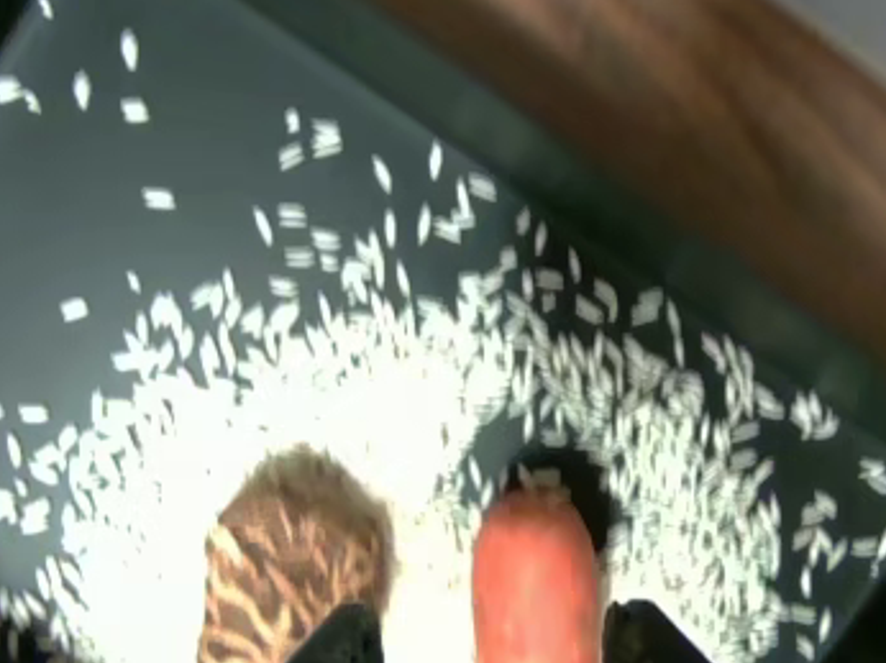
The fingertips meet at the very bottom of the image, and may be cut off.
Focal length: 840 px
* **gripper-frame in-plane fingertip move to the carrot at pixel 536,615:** Right 9 millimeters, then down 55 millimeters.
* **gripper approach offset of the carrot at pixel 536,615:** 62 millimeters.
